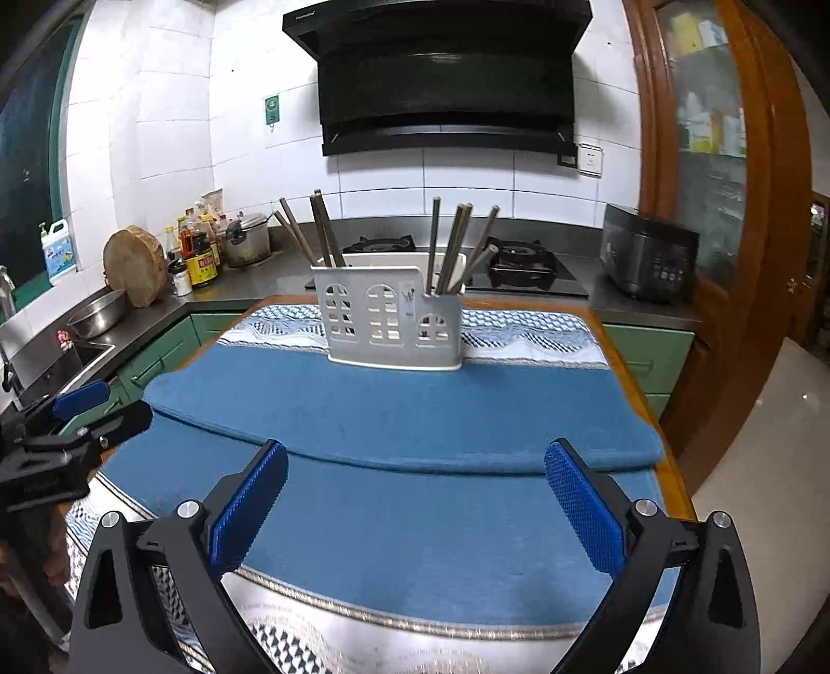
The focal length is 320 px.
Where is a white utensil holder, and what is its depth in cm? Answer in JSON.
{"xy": [382, 319], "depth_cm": 40.2}
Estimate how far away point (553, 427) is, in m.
0.319
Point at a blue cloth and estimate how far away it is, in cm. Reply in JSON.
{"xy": [482, 417], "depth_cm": 34.6}
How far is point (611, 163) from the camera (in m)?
0.869
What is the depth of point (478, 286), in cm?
77.4
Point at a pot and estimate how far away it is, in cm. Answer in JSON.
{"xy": [246, 239], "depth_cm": 104.2}
